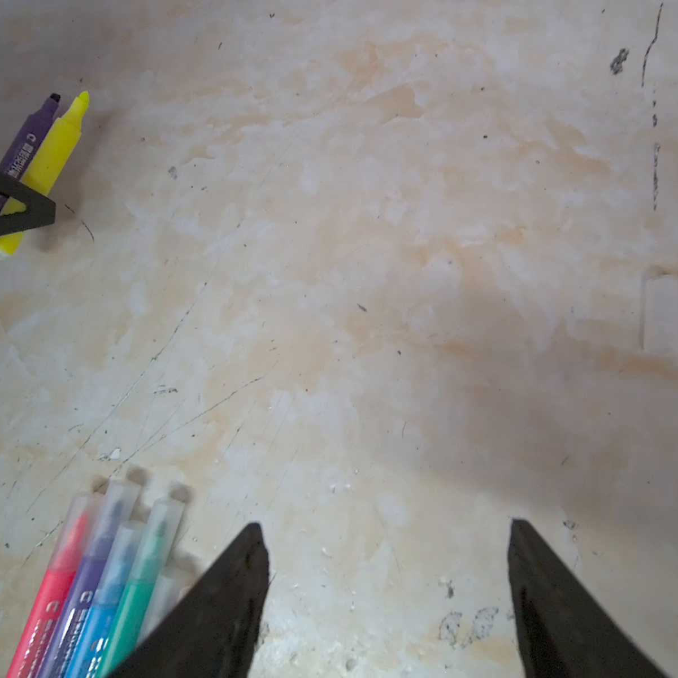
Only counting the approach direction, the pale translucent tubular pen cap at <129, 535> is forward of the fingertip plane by 8 cm.
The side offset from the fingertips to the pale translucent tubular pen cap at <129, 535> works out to 14 cm left.
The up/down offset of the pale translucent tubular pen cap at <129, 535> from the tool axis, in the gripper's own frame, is 10 cm down.
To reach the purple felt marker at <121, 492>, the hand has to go left.
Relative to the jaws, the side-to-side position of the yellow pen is 24 cm left.
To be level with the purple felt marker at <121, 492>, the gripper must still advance 9 cm.
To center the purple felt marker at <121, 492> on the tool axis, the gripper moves 15 cm left and 8 cm down.
